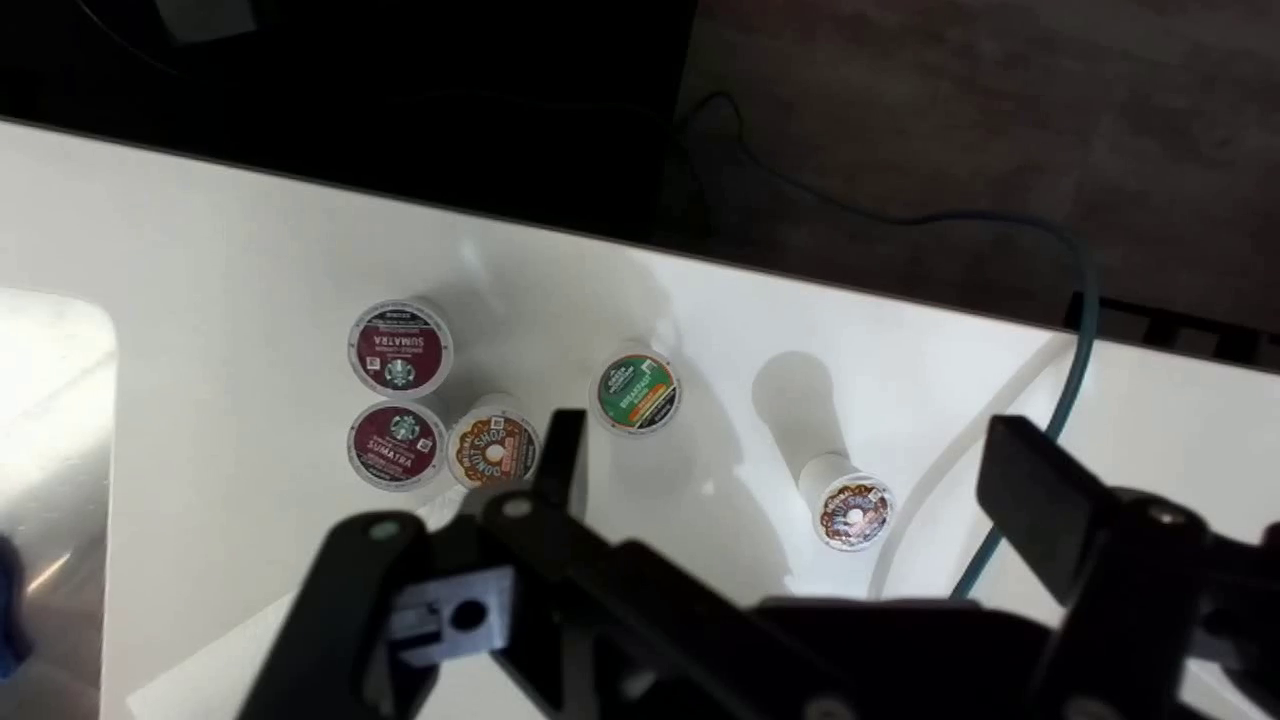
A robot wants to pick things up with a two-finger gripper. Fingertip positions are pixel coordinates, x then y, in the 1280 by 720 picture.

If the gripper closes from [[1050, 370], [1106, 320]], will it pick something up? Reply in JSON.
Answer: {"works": false, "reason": "slips"}

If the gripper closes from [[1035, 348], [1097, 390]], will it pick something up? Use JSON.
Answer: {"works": true}

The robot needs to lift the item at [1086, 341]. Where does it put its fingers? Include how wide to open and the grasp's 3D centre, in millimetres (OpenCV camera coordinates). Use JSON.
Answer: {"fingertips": [[1030, 371], [1099, 374]], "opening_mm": 48, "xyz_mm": [263, 6, 460]}

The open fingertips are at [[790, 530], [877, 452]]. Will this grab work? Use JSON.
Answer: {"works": true}

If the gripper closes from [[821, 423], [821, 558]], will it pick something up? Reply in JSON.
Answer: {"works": true}

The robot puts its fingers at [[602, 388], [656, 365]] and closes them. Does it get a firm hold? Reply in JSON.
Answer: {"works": false, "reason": "too_narrow"}

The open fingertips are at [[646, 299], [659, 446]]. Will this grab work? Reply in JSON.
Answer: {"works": true}

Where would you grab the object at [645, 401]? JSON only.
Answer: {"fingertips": [[574, 401], [684, 352]]}

